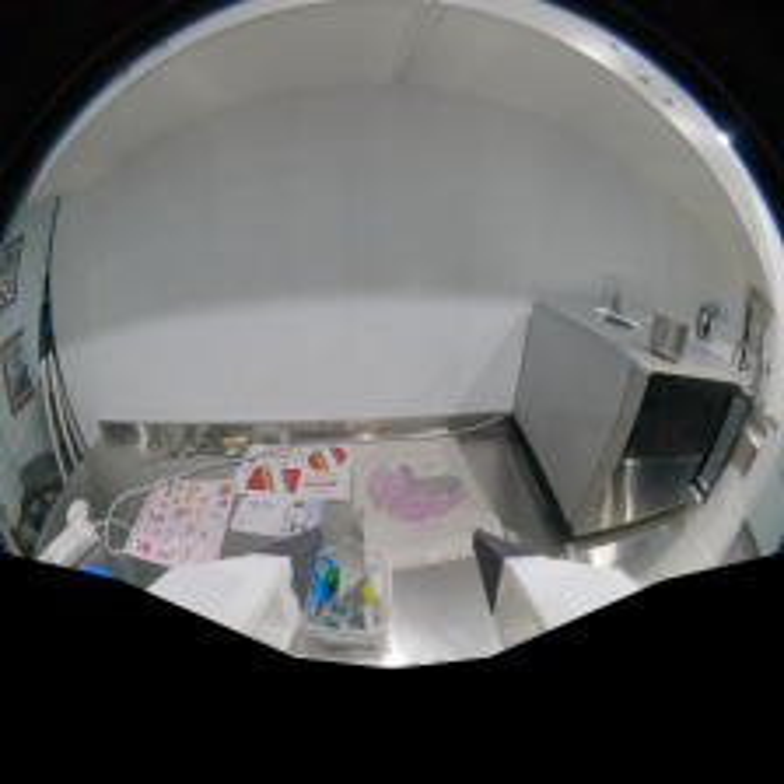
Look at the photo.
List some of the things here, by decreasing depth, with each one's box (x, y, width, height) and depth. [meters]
1. white paper with puzzle print: [354, 438, 150, 132], 0.482 m
2. white paper with puzzle print: [231, 494, 91, 45], 0.438 m
3. pink sticker sheet: [126, 480, 108, 87], 0.403 m

